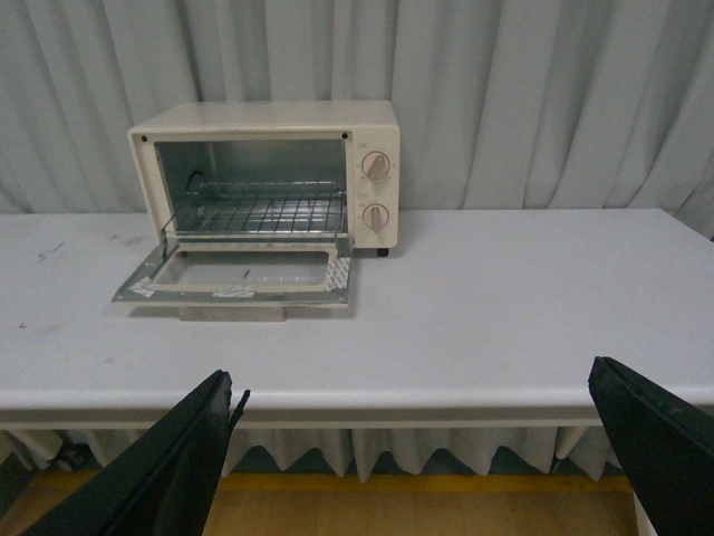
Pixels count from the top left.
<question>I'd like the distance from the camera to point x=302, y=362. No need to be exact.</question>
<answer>0.48 m.</answer>
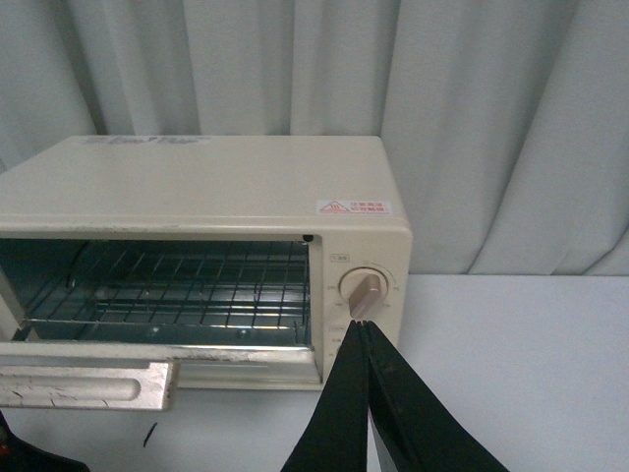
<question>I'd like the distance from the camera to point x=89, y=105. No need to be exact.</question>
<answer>0.43 m.</answer>
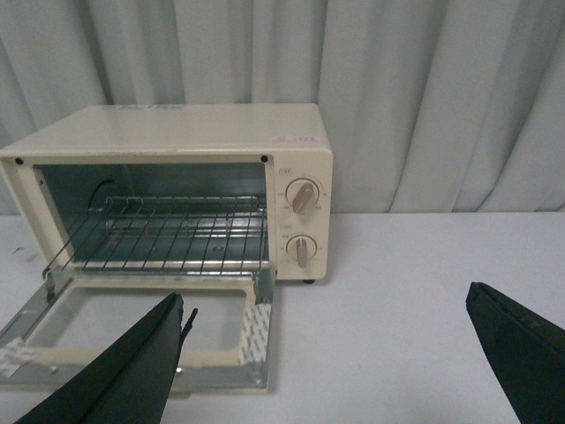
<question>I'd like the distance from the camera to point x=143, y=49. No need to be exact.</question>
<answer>0.46 m.</answer>
